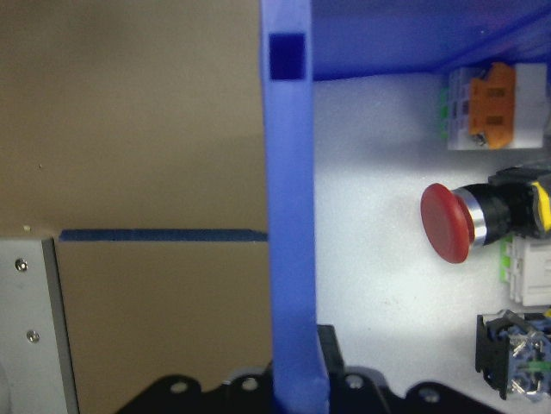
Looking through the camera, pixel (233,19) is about 277 millimeters away.
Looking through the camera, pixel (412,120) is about 253 millimeters away.
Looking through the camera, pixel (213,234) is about 304 millimeters away.
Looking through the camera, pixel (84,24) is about 288 millimeters away.
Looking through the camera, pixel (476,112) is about 225 millimeters away.
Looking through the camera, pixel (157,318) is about 321 millimeters away.
